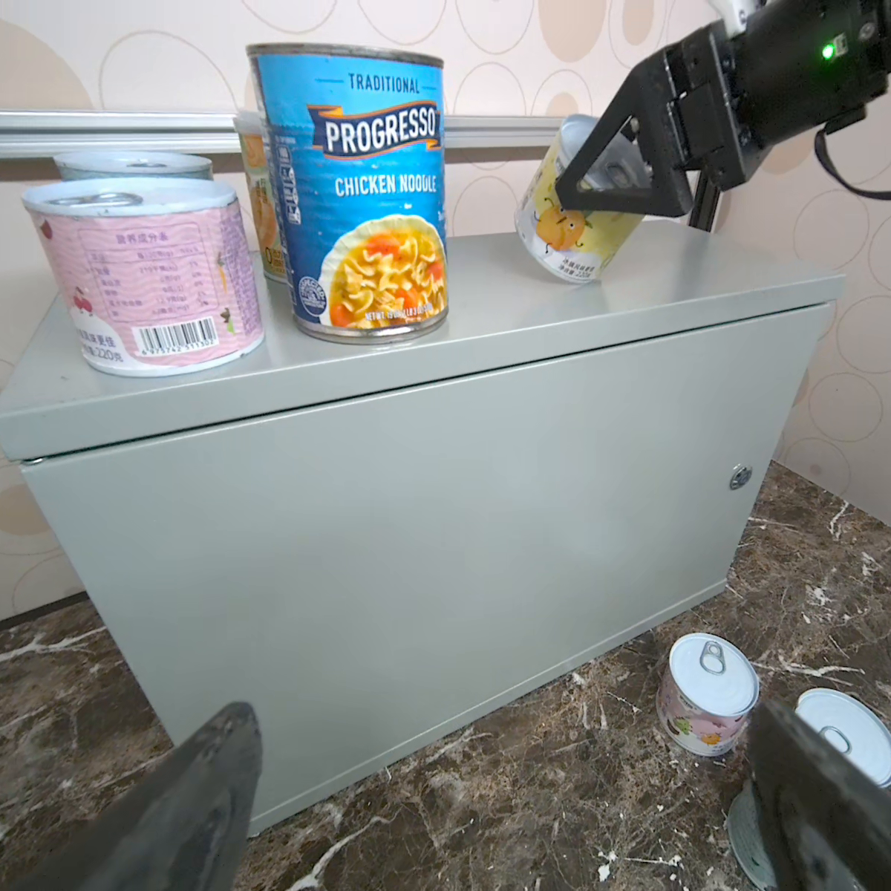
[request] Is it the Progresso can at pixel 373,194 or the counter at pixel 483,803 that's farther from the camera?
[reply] the counter
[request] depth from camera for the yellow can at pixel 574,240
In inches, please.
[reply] 12.4 inches
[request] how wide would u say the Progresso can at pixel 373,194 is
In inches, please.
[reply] 2.9 inches
